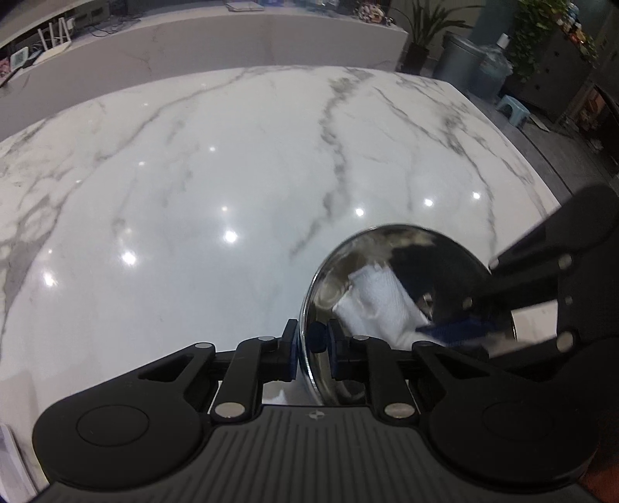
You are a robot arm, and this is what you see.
farther object (the point at <193, 204> | the point at <165, 122>):
The point at <165, 122>.
depth at the point at <247, 29>:
91.7 centimetres.
the point at <337, 94> distance from lens:
35.8 centimetres.
the point at <165, 122> to the point at <377, 207> straight line:
25.1 centimetres.
estimated depth of the point at <266, 106>:
31.0 centimetres.
camera depth of the point at <377, 207>:
25.7 centimetres.
